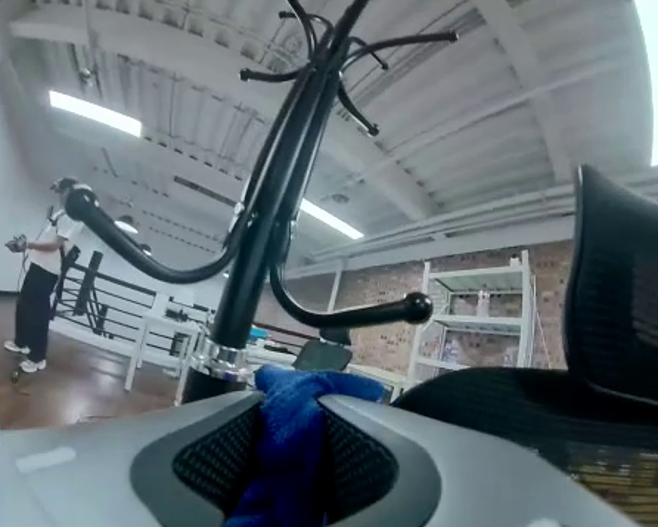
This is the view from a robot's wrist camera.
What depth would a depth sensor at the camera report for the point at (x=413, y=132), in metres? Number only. 1.96
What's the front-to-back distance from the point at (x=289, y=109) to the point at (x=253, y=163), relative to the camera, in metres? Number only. 2.55
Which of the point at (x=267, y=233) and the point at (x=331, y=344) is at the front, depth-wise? point at (x=267, y=233)
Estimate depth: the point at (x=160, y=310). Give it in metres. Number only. 1.77
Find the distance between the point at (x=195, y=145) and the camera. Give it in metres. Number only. 2.50
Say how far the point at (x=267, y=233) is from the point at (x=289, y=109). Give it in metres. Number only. 0.15
